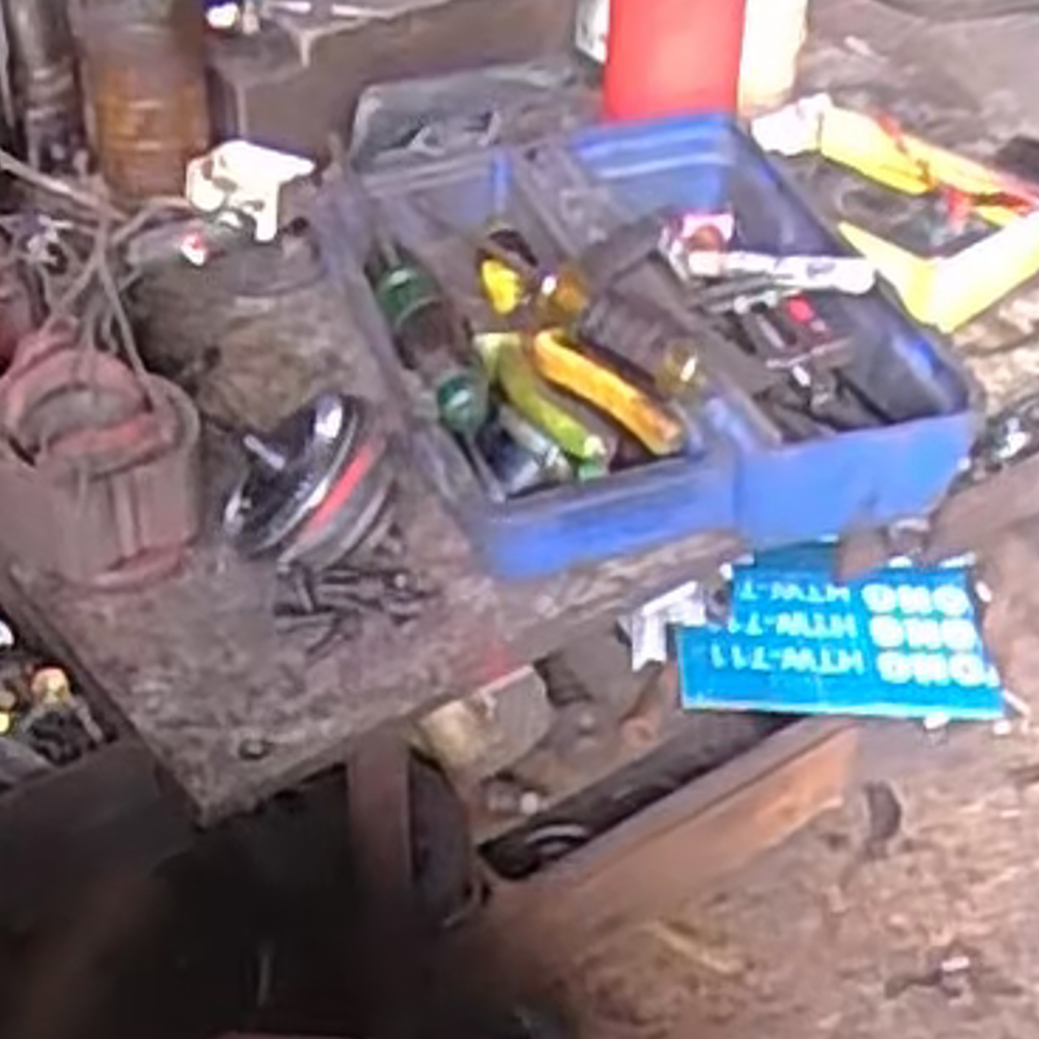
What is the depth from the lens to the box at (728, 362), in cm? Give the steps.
Edges: (372, 350), (953, 354)
Real size parallel to the image plane ≈ 27.4 cm
Apparent size = √((953 − 372)² + (354 − 350)²) = 581 px
Focal length ≈ 1820 px
Distance from the camera = focal length × real size / apparent size = 1820 × 27.4 / 581 = 85.8 cm
